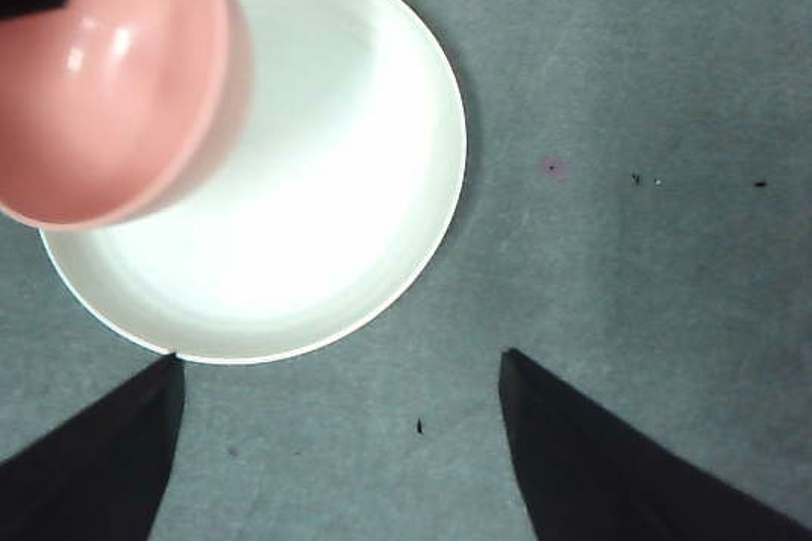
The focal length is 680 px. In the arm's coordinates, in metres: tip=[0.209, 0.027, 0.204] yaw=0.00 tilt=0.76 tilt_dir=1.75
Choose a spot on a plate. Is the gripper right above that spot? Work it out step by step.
Plate: at (327, 167)
Where the gripper would land: (409, 433)
Offset right in the image ≈ -0.035 m
Offset up in the image ≈ 0.121 m
Image right, in the arm's axes = (cos(yaw), sin(yaw)) = (cos(0.00), sin(0.00)) = (1.000, 0.000)
Image up, in the arm's axes = (-sin(yaw), cos(yaw)) = (0.000, 1.000)
Move = offset right × image right + offset up × image up = -0.035 × (1.000, 0.000) + 0.121 × (0.000, 1.000) = (-0.035, 0.121) m
Target = tip + move = (0.209, 0.027) + (-0.035, 0.121) = (0.174, 0.148) m
Length of the move = √((-0.035)² + 0.121²) = 0.126 m
Lined up (within 0.02 m)? 0.126 ≥ 0.02, so no
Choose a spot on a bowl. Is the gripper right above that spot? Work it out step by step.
Bowl: at (93, 61)
Where the gripper would land: (409, 433)
Offset right in the image ≈ -0.116 m
Offset up in the image ≈ 0.137 m
Image right, in the arm's axes = (cos(yaw), sin(yaw)) = (cos(0.00), sin(0.00)) = (1.000, 0.000)
Image up, in the arm's axes = (-sin(yaw), cos(yaw)) = (0.000, 1.000)
Move = offset right × image right + offset up × image up = -0.116 × (1.000, 0.000) + 0.137 × (0.000, 1.000) = (-0.116, 0.137) m
Target = tip + move = (0.209, 0.027) + (-0.116, 0.137) = (0.093, 0.164) m
Length of the move = √((-0.116)² + 0.137²) = 0.180 m
Lined up (within 0.02 m)? 0.180 ≥ 0.02, so no
